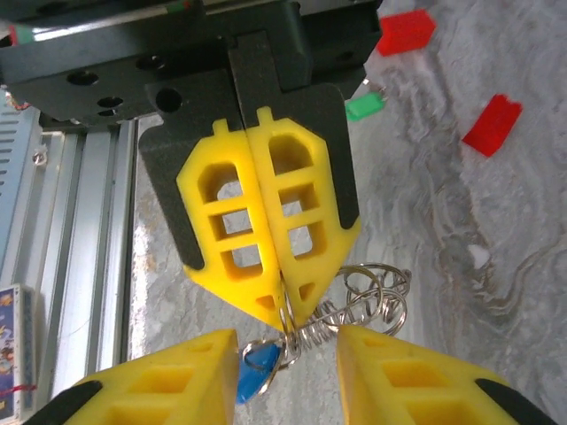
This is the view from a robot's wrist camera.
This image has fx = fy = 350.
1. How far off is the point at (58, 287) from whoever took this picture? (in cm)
Approximately 26.4 centimeters
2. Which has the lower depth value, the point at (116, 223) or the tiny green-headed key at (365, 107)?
The point at (116, 223)
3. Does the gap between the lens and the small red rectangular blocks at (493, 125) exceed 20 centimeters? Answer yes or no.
Yes
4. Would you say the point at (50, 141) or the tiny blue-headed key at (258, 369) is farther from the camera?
The point at (50, 141)
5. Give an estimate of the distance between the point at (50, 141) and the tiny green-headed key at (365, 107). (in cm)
Approximately 30.5 centimeters
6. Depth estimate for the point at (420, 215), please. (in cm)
Approximately 31.1 centimeters
